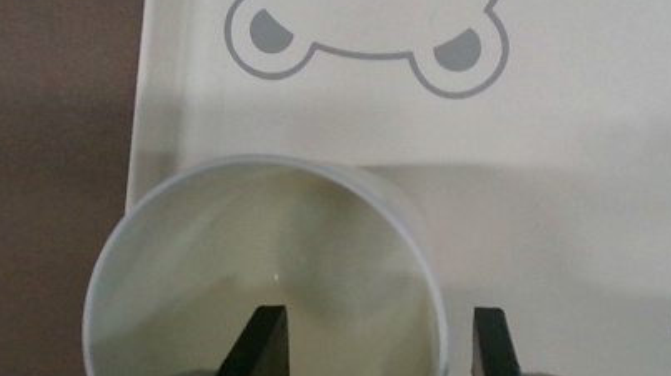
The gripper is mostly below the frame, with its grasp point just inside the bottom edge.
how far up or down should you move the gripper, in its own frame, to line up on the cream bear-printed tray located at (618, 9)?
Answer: 9.4 cm up
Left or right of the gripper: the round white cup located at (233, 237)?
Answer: Left
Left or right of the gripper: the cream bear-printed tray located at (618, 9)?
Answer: Right
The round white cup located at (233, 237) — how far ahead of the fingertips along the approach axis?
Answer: 2.8 cm
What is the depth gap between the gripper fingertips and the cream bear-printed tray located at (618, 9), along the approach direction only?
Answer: 4.8 cm
